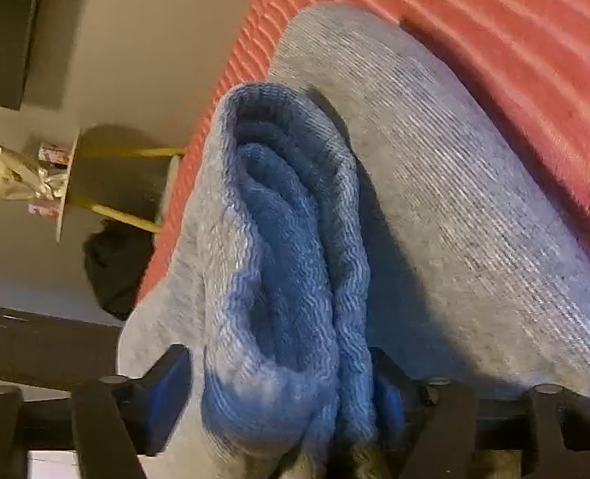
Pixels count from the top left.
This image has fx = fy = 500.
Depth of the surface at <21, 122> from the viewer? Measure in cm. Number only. 185.3
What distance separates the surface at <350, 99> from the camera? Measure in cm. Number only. 16.5
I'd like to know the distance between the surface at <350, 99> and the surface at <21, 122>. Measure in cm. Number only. 209.1
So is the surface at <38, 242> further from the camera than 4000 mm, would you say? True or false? False
